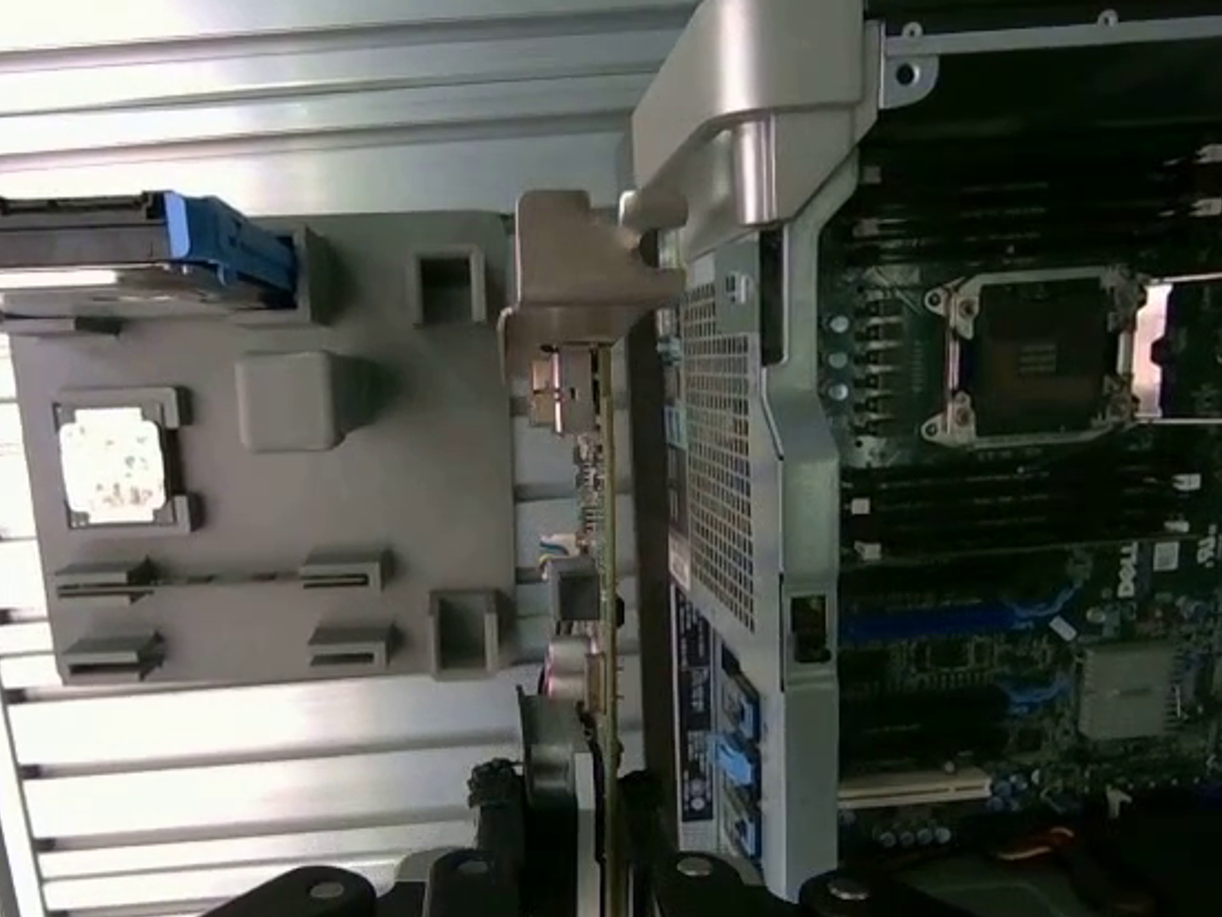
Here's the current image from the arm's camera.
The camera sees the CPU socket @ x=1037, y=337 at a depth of 38 cm.
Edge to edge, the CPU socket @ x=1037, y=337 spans 8 cm.
